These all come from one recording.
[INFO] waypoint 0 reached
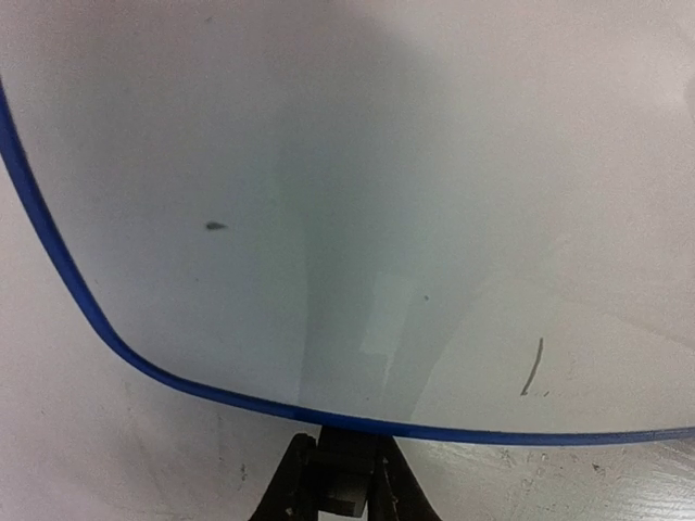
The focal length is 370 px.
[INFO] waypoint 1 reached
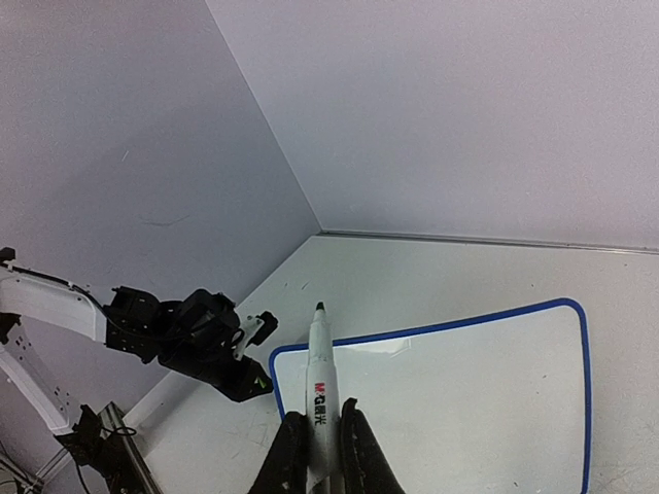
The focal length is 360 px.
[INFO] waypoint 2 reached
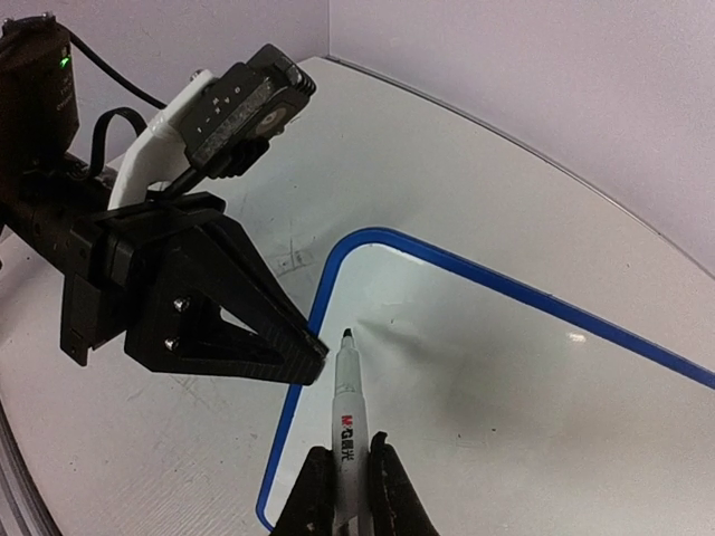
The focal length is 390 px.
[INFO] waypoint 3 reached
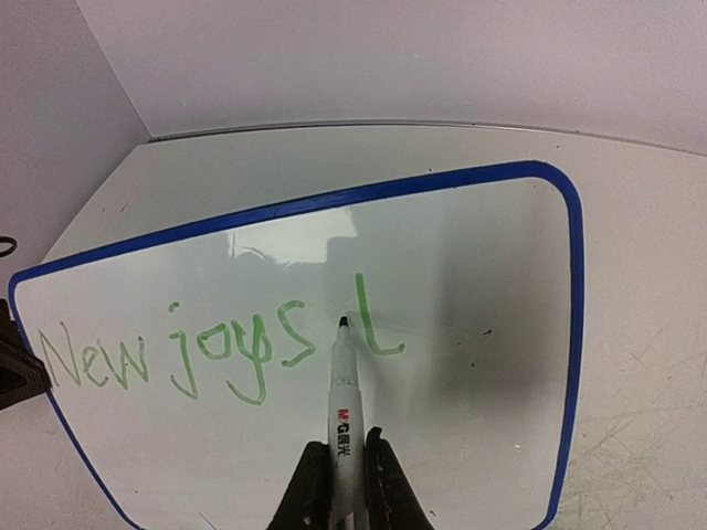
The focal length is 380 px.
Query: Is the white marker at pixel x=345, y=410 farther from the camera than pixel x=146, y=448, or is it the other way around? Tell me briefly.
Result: Pixel x=146, y=448 is the farther one.
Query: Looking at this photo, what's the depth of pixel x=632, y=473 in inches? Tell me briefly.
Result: Its depth is about 7.3 in.
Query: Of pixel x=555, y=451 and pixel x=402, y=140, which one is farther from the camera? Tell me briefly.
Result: Pixel x=402, y=140, it's more distant.
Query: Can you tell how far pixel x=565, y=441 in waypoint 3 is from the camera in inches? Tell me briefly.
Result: Somewhere near 5.5 in.
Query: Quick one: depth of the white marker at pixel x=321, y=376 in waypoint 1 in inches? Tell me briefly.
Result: Roughly 3.9 in from the viewpoint.
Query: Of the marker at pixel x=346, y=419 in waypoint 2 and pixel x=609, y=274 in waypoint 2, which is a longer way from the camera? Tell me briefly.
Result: Pixel x=609, y=274 in waypoint 2 is more distant.
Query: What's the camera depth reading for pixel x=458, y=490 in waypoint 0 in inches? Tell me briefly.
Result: Looks like 3.8 in.
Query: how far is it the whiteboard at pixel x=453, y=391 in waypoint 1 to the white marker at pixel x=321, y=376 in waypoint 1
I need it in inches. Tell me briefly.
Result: Around 8.7 in.
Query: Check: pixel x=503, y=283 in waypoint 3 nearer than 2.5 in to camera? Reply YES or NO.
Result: NO.
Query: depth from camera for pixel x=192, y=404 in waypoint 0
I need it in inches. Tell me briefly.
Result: Roughly 4.2 in from the viewpoint.
